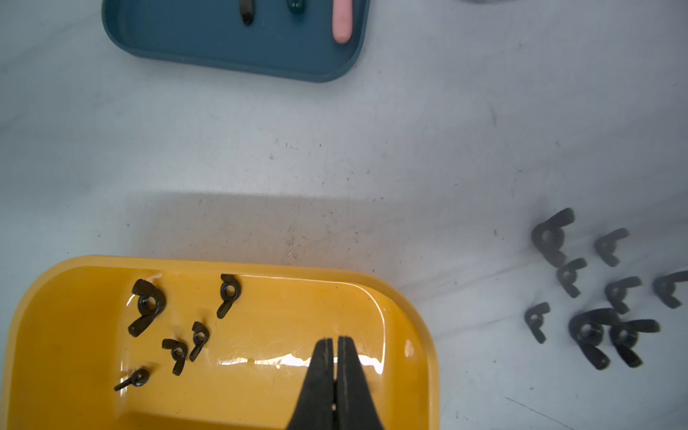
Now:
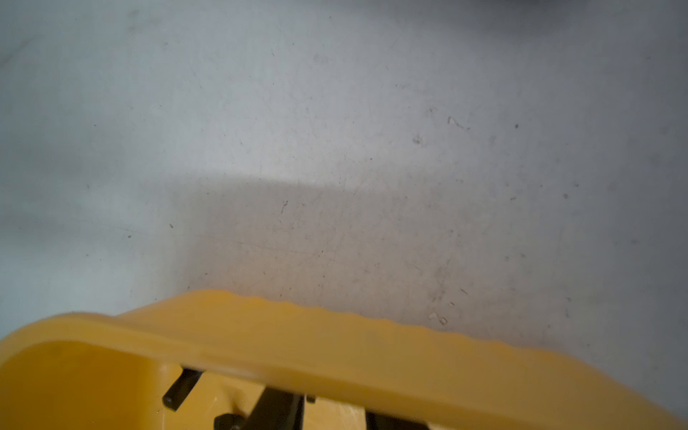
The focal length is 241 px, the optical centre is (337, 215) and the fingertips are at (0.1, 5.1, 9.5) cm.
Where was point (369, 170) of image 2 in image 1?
[247, 176]
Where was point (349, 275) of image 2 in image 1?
[241, 238]
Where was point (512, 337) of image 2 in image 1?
[331, 258]
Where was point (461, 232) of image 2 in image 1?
[299, 205]
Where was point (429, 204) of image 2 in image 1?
[281, 191]
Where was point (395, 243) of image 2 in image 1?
[265, 215]
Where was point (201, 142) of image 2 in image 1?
[145, 170]
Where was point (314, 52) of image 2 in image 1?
[210, 113]
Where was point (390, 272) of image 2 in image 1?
[264, 233]
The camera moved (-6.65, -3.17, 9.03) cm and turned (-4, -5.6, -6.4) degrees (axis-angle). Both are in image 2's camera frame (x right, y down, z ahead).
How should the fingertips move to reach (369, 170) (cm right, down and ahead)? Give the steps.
Same point in image 1: (247, 176)
Lens distortion: small
With the camera's turn undone = (247, 176) rotated by (4, 5.6, 6.4) degrees = (278, 152)
Disparity in x = 278 − 369 = -91 px
Pixels from centre = 278 − 337 = -59 px
Depth = (focal length × move right − pixels from centre × move ahead) / disparity = (241 × (-6.65) − (-59) × 9.03) / (-91) = (-1602.65 − (-532.77)) / (-91) = -1069.88 / (-91) = 11.8 cm
Right of the camera = (x − centre x) × depth / focal length = (369 − 337) × 11.8 / 241 = 1.6 cm
Down from the camera = (y − centre y) × depth / focal length = (170 − 215) × 11.8 / 241 = -2.2 cm
Offset = (right, down, depth) − fingertips = (1.6, -2.2, 11.8) − (0.1, 5.1, 9.5) = (1.5, -7.3, 2.3) cm
Between the fingers? no
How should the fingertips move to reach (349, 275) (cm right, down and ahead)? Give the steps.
Same point in image 1: (241, 238)
Lens distortion: small
With the camera's turn undone = (241, 238) rotated by (4, 5.6, 6.4) degrees = (267, 211)
Disparity in x = 267 − 349 = -82 px
Pixels from centre = 267 − 337 = -70 px
Depth = (focal length × move right − pixels from centre × move ahead) / disparity = (241 × (-6.65) − (-70) × 9.03) / (-82) = (-1602.65 − (-632.1)) / (-82) = -970.55 / (-82) = 11.8 cm
Right of the camera ≈ 0.6 cm
Down from the camera ≈ 2.7 cm
Offset = (right, down, depth) − fingertips = (0.6, 2.7, 11.8) − (0.1, 5.1, 9.5) = (0.5, -2.4, 2.3) cm
Between the fingers? no
